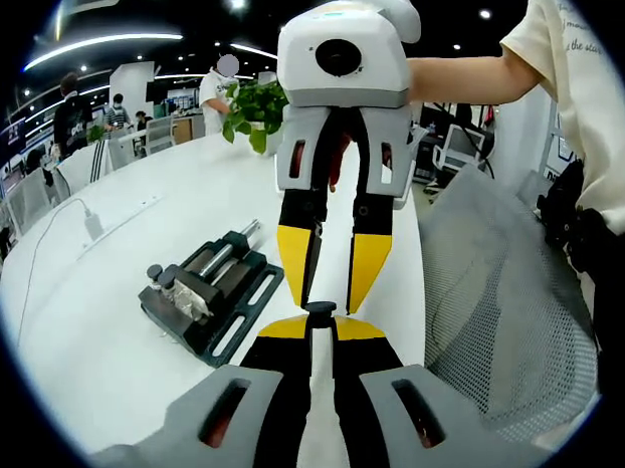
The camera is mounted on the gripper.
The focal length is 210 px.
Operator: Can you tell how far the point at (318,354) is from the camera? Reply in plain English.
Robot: Looks like 7.2 inches.
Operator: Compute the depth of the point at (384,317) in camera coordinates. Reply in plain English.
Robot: It's about 8.7 inches away.
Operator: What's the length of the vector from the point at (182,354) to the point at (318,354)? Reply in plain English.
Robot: The distance is about 5.4 inches.
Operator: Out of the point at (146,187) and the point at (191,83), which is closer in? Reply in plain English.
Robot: Going with the point at (146,187).
